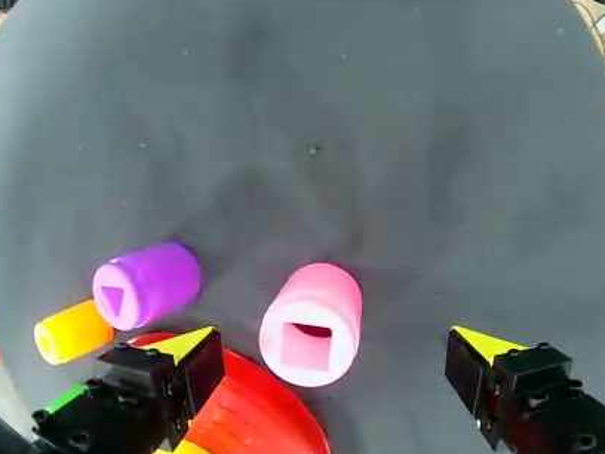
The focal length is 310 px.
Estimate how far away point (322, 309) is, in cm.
9.7
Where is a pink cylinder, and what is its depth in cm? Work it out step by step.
Location: (309, 337)
Opposite edges: (269, 309), (359, 340)
Span in pixels = √((359 - 269)² + (340 - 309)²) = 95 px
True span ≈ 3.1 cm
Depth = focal length × true span / span in pixels = 310 × 3.1 / 95 = 10.1 cm
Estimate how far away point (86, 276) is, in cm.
15.8
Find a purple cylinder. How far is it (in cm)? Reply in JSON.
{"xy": [147, 284], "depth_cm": 11.3}
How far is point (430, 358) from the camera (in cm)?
14.9
